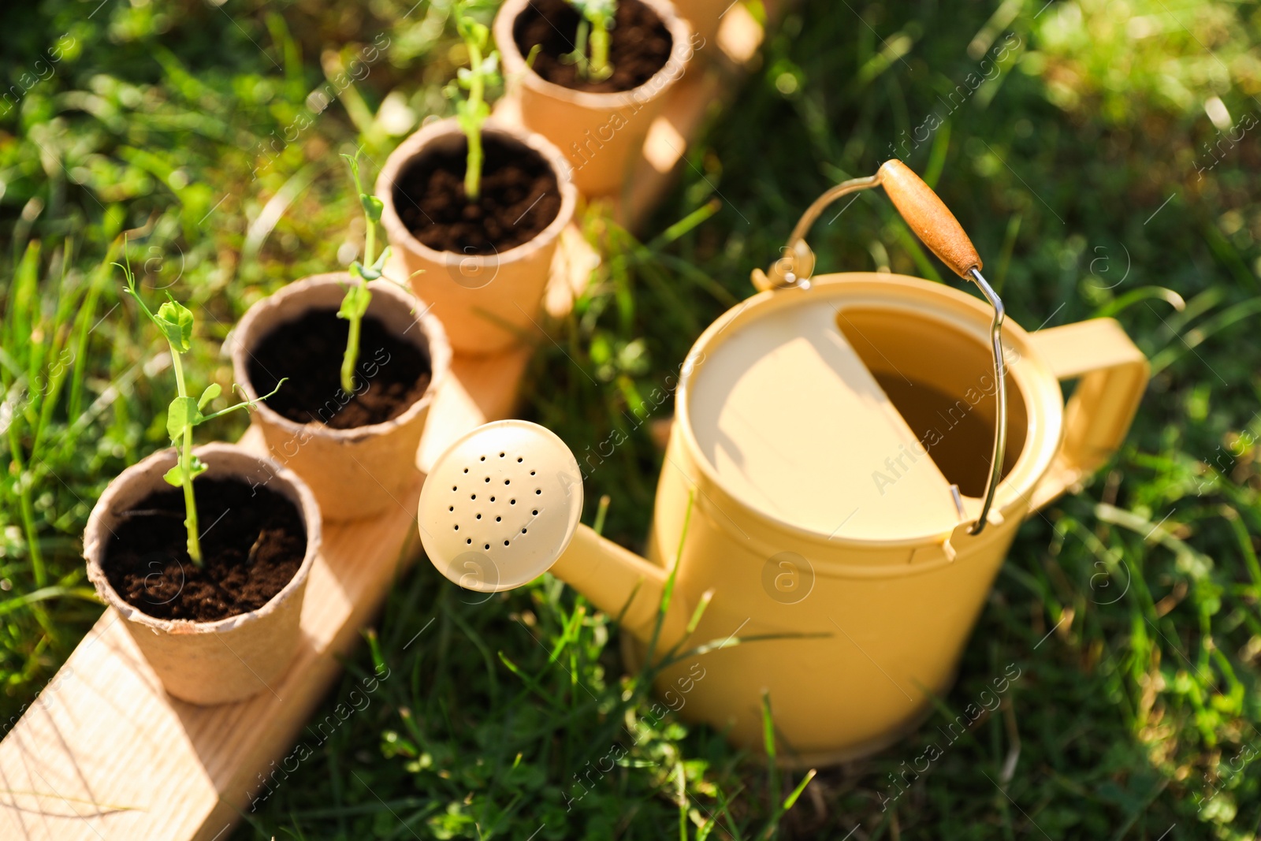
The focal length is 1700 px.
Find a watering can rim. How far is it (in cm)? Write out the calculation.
Pixel: (965, 321)
Edges: (678, 390), (1059, 405)
Size in pixels = √((1059 - 678)² + (405 - 390)²) = 381 px
True size ≈ 13.6 cm
Distance from the camera = focal length × true size / size in pixels = 1700 × 13.6 / 381 = 60.7 cm
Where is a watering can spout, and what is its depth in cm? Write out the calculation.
Pixel: (533, 529)
Edges: (435, 463), (685, 630)
Size in pixels = √((685 - 435)² + (630 - 463)²) = 301 px
True size ≈ 9.6 cm
Distance from the camera = focal length × true size / size in pixels = 1700 × 9.6 / 301 = 54.2 cm
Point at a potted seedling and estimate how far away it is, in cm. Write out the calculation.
Pixel: (205, 545)
Edges: (129, 261), (227, 700)
Size in pixels = √((227 - 129)² + (700 - 261)²) = 450 px
True size ≈ 15.6 cm
Distance from the camera = focal length × true size / size in pixels = 1700 × 15.6 / 450 = 58.9 cm
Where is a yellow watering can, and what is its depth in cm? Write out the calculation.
Pixel: (812, 488)
Edges: (474, 589), (1135, 347)
Size in pixels = √((1135 - 474)² + (589 - 347)²) = 704 px
True size ≈ 25.0 cm
Distance from the camera = focal length × true size / size in pixels = 1700 × 25.0 / 704 = 60.4 cm
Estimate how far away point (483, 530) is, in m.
0.54
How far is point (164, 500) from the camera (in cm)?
60.3
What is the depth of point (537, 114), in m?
0.75
